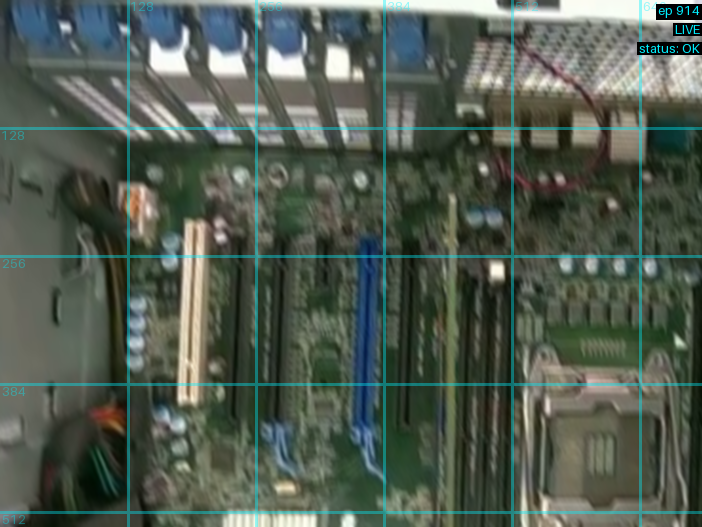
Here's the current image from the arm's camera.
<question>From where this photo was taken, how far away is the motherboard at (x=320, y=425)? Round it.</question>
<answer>About 36 cm.</answer>
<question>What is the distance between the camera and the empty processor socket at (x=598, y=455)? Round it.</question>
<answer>About 35 cm.</answer>
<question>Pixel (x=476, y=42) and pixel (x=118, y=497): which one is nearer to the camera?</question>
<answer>Pixel (x=476, y=42).</answer>
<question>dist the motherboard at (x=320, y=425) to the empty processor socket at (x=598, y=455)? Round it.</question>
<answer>About 14 cm.</answer>
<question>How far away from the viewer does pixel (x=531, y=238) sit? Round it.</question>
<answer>About 37 cm.</answer>
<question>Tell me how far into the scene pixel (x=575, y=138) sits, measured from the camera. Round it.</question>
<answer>About 34 cm.</answer>
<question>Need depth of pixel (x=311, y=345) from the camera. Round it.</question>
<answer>About 37 cm.</answer>
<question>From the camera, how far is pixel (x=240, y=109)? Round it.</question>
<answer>About 32 cm.</answer>
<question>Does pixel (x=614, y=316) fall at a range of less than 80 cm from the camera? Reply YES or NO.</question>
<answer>YES.</answer>
